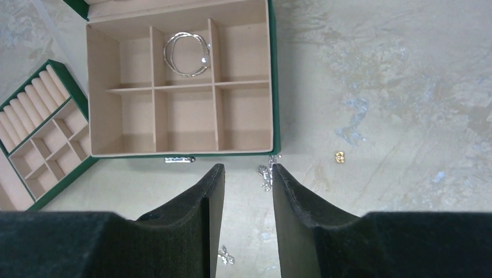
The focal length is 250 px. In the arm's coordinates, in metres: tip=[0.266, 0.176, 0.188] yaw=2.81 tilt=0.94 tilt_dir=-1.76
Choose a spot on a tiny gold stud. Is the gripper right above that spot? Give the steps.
Tiny gold stud: at (339, 156)
Going straight down, the gripper lands at: (276, 158)
Gap right in the picture ≈ 0.077 m
Gap up in the picture ≈ 0.003 m
Picture right, in the arm's axes = (cos(yaw), sin(yaw)) = (cos(2.81), sin(2.81)) = (-0.946, 0.326)
Picture up, in the arm's axes = (-sin(yaw), cos(yaw)) = (-0.326, -0.946)
Move = gap right × picture right + gap up × picture up = 0.077 × (-0.946, 0.326) + 0.003 × (-0.326, -0.946) = (-0.074, 0.022) m
New position = tip + move = (0.266, 0.176) + (-0.074, 0.022) = (0.192, 0.198) m
Distance to move = √((-0.074)² + 0.022²) = 0.077 m
Lined up (within 0.02 m)? 0.077 ≥ 0.02, so no
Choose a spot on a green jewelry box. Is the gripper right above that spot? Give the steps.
Green jewelry box: at (46, 158)
Going straight down, the gripper lands at: (276, 158)
Gap right in the picture ≈ -0.338 m
Gap up in the picture ≈ 0.000 m
Picture right, in the arm's axes = (cos(yaw), sin(yaw)) = (cos(2.81), sin(2.81)) = (-0.946, 0.326)
Picture up, in the arm's axes = (-sin(yaw), cos(yaw)) = (-0.326, -0.946)
Move = gap right × picture right + gap up × picture up = -0.338 × (-0.946, 0.326) + 0.000 × (-0.326, -0.946) = (0.320, -0.110) m
New position = tip + move = (0.266, 0.176) + (0.320, -0.110) = (0.586, 0.066) m
Distance to move = √(0.320² + (-0.110)²) = 0.338 m
Lined up (within 0.02 m)? 0.338 ≥ 0.02, so no
